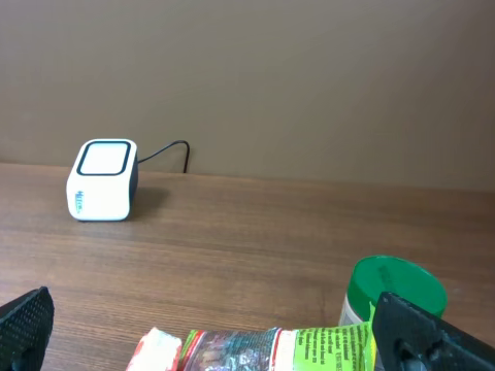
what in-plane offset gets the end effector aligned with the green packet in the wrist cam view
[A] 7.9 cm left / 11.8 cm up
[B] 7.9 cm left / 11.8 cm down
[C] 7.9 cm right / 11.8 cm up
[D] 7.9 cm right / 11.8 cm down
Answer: [D]
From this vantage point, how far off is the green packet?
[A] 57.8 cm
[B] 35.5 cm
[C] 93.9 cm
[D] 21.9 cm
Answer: [D]
